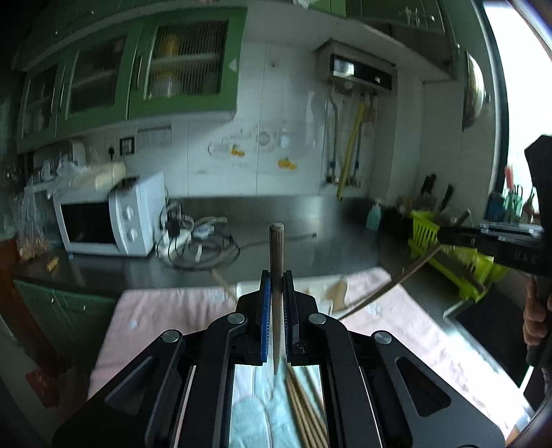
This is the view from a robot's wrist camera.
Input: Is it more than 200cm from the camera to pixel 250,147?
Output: no
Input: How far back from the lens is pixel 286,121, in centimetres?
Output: 92.9
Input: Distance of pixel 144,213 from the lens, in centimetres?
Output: 61.4
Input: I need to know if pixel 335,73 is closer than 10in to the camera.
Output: no
